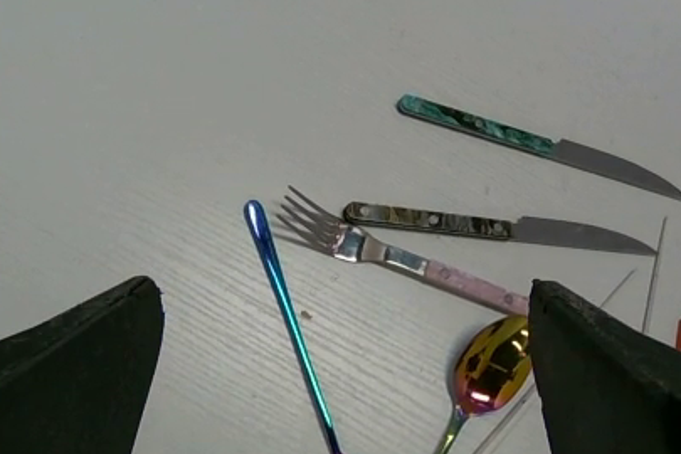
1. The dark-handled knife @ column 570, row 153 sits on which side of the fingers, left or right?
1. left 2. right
2. right
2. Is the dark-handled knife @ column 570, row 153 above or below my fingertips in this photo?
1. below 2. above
2. above
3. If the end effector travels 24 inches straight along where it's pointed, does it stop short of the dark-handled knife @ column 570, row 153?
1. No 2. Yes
1. No
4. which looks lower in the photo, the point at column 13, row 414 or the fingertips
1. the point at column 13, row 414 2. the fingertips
1. the point at column 13, row 414
